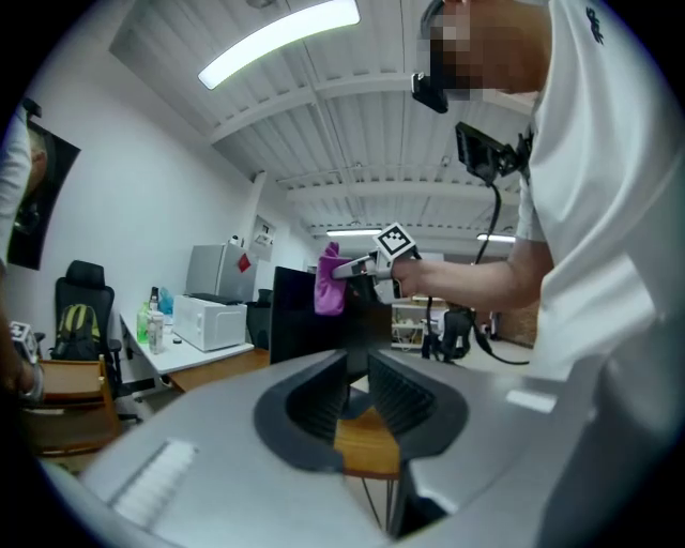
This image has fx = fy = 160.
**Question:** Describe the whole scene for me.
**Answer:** A person in a white T-shirt reaches out in a white-walled room, using a hand-held gripper with a marker cube on it to hold a purple cloth. Behind them are a white table with a microwave and bottles, a grey fridge, and a black office chair with a backpack on it. The dark jaws of another gripper fill the bottom of the view.

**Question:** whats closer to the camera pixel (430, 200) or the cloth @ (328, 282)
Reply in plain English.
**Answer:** Between pixel (430, 200) and the cloth @ (328, 282), the one closer to the camera is the cloth @ (328, 282).

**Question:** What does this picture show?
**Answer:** It shows a person in a white shirt working with hand-held grippers in a room with a table, a microwave and an office chair.

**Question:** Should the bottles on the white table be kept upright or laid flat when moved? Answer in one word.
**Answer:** Upright

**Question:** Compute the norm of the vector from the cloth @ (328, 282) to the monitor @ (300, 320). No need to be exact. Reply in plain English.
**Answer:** The real-world distance between the cloth @ (328, 282) and the monitor @ (300, 320) is approximately 11 cm.

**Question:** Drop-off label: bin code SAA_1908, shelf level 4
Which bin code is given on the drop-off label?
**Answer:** The bin code is SAA_1908.

